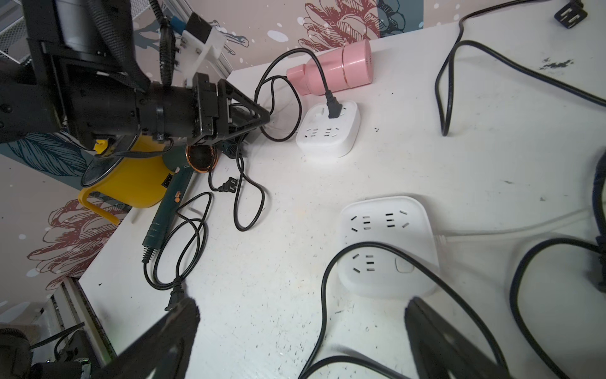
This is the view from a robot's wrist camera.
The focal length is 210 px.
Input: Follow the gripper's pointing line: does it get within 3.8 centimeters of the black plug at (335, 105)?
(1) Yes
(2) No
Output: 2
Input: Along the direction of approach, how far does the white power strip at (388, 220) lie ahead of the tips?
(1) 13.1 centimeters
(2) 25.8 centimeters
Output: 1
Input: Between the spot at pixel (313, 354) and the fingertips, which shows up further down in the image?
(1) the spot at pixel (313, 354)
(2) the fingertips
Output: 1
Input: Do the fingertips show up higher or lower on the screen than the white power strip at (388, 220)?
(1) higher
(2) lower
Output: 2
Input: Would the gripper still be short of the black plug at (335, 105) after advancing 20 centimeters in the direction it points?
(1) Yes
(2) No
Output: 1
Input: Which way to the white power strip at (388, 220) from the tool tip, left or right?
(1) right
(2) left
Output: 1
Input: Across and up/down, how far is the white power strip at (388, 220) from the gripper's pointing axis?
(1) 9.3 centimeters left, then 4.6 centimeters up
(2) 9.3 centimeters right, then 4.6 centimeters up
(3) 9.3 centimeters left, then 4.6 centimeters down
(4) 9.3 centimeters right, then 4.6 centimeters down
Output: 4
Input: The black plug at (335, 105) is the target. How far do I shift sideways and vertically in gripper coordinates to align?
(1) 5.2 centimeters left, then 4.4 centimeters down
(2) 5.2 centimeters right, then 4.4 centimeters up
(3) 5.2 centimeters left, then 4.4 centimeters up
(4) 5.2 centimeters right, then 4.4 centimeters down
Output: 2
